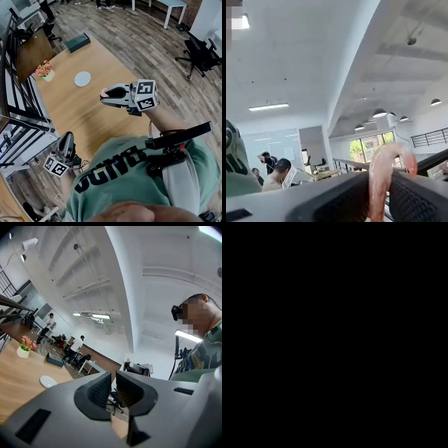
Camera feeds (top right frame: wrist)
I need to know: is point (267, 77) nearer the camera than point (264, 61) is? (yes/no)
no
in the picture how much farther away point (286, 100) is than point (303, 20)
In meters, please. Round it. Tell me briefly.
3.1 m behind.
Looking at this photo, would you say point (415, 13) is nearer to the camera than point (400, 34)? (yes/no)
yes
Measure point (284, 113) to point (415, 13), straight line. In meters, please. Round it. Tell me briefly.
5.3 m
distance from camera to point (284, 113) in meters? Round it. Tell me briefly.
The depth is 5.5 m.
